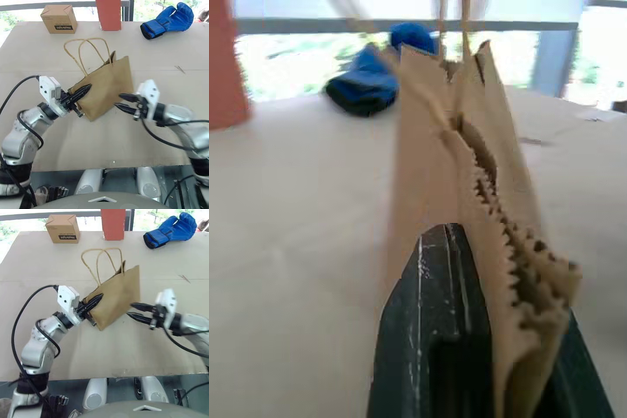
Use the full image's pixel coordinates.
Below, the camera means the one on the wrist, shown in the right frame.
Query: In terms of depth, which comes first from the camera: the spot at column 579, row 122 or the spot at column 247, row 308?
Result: The spot at column 247, row 308.
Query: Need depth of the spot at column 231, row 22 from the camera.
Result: 44.1 cm.
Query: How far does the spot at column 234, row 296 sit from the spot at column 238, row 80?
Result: 36.1 cm.
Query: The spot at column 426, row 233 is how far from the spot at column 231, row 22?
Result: 49.7 cm.
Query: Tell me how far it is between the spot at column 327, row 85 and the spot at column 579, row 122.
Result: 40.9 cm.
